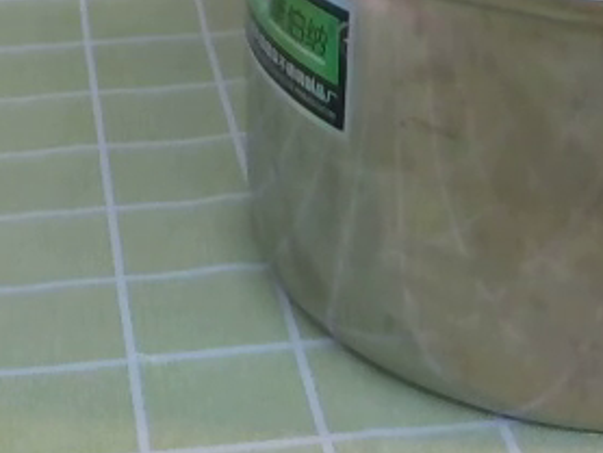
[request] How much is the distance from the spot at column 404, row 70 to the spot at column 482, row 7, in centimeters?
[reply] 3.1 cm
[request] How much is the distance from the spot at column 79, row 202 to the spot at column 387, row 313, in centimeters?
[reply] 14.5 cm
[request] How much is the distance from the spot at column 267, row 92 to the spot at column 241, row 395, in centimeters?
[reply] 8.8 cm
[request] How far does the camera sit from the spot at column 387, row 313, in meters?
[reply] 0.372 m
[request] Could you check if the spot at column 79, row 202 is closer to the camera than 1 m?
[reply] yes
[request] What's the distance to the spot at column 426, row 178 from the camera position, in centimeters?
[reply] 33.8 cm
